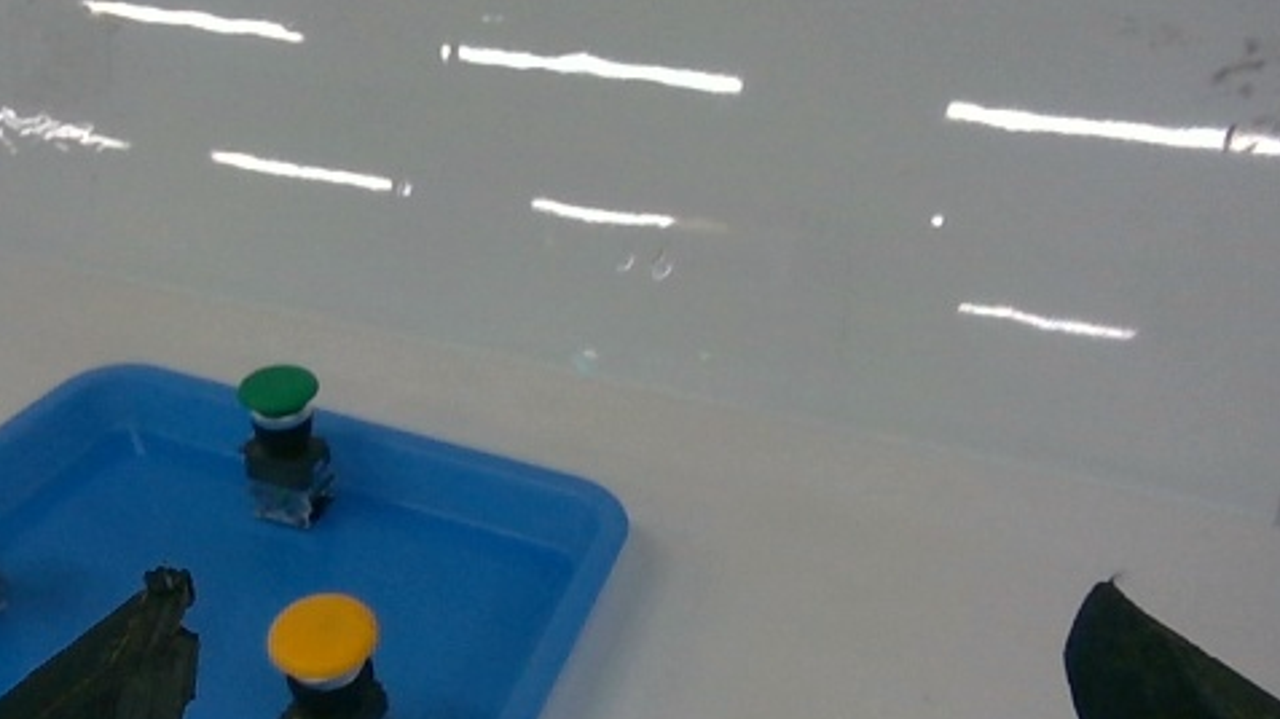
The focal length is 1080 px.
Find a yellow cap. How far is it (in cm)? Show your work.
Position in the image: (326, 637)
Edges: (269, 638), (377, 638)
Size in pixels = 377 - 269 = 108 px
Physical size ≈ 3.7 cm
Depth = focal length * physical size / size in pixels = 1080 * 3.7 / 108 = 37.0 cm
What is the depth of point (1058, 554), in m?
0.538
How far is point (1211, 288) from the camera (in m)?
0.572
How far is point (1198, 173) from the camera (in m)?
0.567
